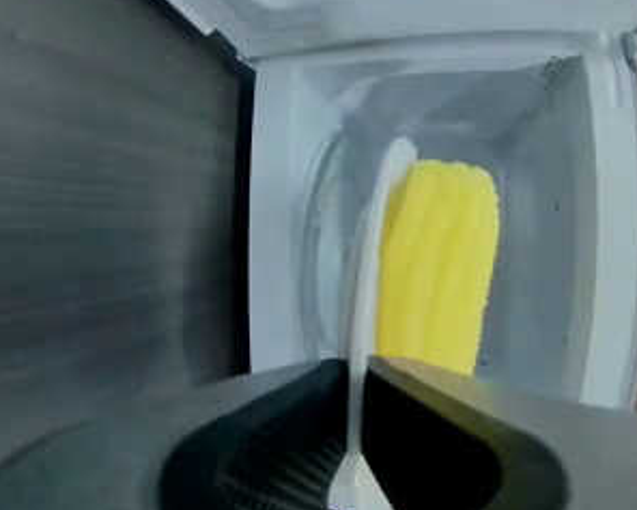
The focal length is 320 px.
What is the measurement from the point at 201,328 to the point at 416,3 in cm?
21.1

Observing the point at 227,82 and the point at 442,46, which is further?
the point at 227,82

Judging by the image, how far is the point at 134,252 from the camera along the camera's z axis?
0.145 metres

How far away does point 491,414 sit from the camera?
2.67 inches

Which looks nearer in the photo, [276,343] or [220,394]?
[220,394]

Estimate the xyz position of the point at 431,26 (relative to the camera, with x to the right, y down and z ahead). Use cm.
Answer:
(5.7, -11.7, 13.5)

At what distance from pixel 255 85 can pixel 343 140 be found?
0.325 ft

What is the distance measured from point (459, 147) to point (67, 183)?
0.394 metres

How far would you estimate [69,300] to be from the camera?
11.6 cm

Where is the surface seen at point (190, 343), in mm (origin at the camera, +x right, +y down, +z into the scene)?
(-73, 51, 182)

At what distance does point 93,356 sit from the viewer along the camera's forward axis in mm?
126

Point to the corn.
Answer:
[440,267]

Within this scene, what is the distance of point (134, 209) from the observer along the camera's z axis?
0.142 m

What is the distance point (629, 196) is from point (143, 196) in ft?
0.809

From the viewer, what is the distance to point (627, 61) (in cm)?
11.1

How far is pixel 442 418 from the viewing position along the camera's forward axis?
0.239ft

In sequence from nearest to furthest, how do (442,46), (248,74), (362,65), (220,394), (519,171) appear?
1. (220,394)
2. (442,46)
3. (362,65)
4. (248,74)
5. (519,171)

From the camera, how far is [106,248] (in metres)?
0.131
